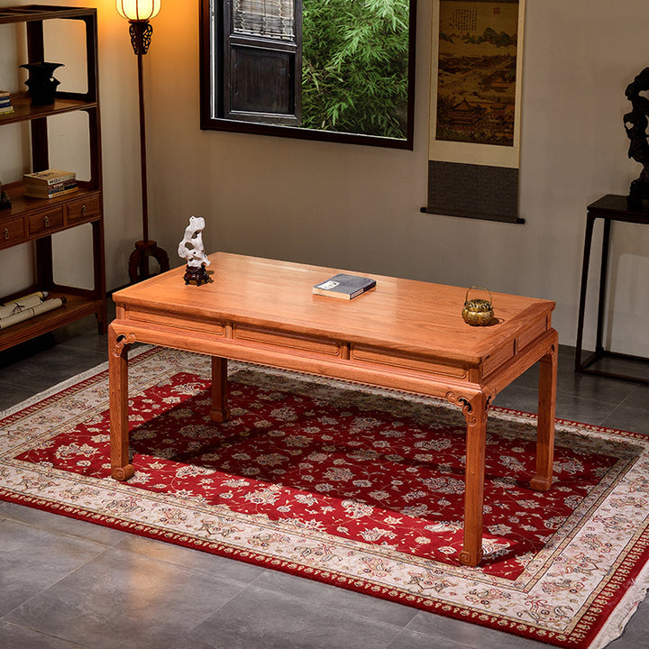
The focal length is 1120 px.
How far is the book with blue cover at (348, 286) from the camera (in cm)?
473.4
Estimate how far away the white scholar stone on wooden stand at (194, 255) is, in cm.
480.1
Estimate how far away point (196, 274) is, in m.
4.797
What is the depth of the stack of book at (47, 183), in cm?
642.2
